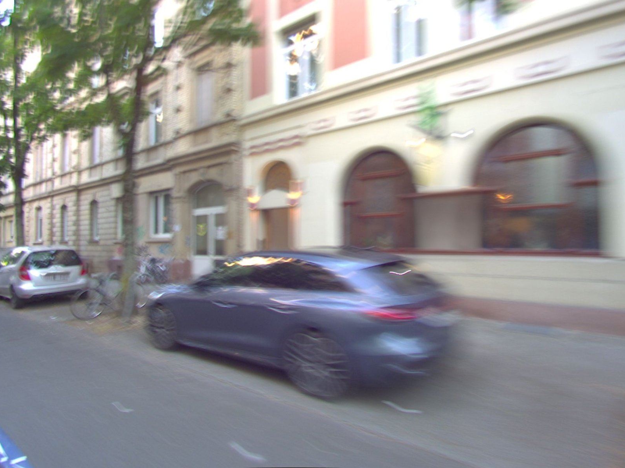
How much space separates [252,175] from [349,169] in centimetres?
317

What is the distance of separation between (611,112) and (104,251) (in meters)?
17.7

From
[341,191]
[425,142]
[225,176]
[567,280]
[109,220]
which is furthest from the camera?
[109,220]

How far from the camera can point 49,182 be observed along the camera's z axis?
21.1 metres

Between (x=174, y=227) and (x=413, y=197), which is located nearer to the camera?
(x=413, y=197)

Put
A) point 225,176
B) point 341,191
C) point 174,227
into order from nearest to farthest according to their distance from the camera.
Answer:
point 341,191 < point 225,176 < point 174,227

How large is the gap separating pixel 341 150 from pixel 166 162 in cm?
692

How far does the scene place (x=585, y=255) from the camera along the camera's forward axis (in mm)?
6557

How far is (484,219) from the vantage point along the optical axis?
24.6 feet

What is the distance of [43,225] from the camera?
21.7 m

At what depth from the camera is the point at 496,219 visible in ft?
24.1

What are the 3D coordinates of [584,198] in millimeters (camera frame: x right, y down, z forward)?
(4436, -569, 6574)

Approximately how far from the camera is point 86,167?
60.8 ft

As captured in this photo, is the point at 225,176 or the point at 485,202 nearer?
the point at 485,202

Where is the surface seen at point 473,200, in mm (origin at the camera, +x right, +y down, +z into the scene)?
(3080, -626, 7622)

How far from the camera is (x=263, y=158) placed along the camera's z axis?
35.7 ft

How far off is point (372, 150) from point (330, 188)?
1322mm

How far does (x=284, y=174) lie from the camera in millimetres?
10666

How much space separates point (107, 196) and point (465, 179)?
1529 centimetres

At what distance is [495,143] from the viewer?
739 cm

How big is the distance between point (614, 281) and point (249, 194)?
8305 millimetres

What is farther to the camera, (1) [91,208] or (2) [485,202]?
(1) [91,208]

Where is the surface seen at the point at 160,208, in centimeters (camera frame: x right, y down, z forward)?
(-577, -93, 1451)
